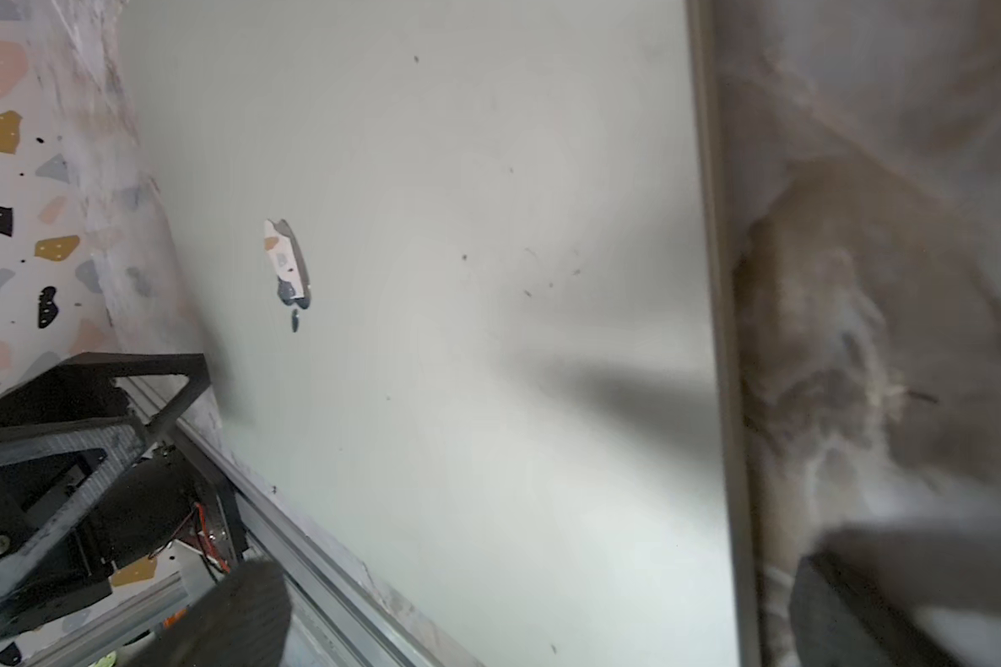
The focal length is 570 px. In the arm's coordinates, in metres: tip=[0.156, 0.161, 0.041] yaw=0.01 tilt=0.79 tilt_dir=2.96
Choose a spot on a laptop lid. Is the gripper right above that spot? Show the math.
Laptop lid: at (446, 109)
Where the gripper would land: (638, 506)
Gap right in the image ≈ -0.052 m
Gap up in the image ≈ 0.069 m
Image right, in the arm's axes = (cos(yaw), sin(yaw)) = (cos(0.01), sin(0.01)) = (1.000, 0.010)
Image up, in the arm's axes = (-sin(yaw), cos(yaw)) = (-0.010, 1.000)
Move = gap right × image right + gap up × image up = -0.052 × (1.000, 0.010) + 0.069 × (-0.010, 1.000) = (-0.053, 0.068) m
New position = tip + move = (0.156, 0.161) + (-0.053, 0.068) = (0.103, 0.229) m
Length of the move = √((-0.053)² + 0.068²) = 0.086 m
Lined up (within 0.02 m)? 0.086 ≥ 0.02, so no
